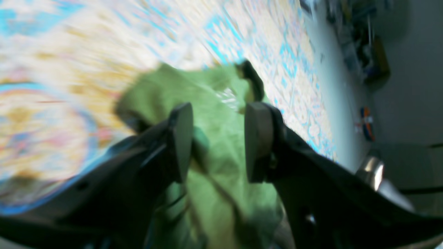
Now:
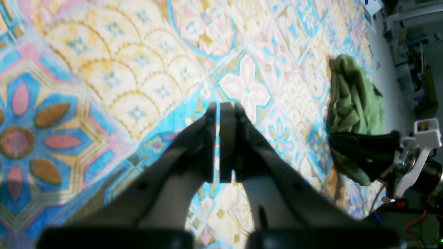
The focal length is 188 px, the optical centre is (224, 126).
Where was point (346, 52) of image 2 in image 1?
[283, 62]
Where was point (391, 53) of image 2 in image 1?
[336, 35]
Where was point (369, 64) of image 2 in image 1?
[312, 61]
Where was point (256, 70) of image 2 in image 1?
hidden
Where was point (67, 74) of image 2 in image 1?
out of view
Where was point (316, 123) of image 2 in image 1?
hidden
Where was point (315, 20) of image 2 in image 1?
[238, 43]
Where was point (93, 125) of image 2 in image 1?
out of view
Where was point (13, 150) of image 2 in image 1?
out of view
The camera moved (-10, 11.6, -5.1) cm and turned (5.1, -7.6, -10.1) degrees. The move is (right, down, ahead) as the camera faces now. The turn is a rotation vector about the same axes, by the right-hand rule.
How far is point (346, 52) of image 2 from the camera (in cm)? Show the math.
In image 1: (283, 62)
Lens distortion: small
With the camera's turn undone = (283, 62) rotated by (-5.1, 7.6, 10.1) degrees = (319, 91)
Disparity in y = 91 - 52 = 39 px
Pixels from centre = 91 - 126 = -35 px
Depth = (focal length · move down - pixels from centre · move ahead) / disparity = (188 · 11.6 - (-35) · (-5.1)) / 39 = (2180.8 - 178.5) / 39 = 2002.3 / 39 = 51.3 cm
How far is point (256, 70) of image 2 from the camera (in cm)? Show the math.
In image 1: hidden, so can't triangulate
Depth ≈ 24.3 cm
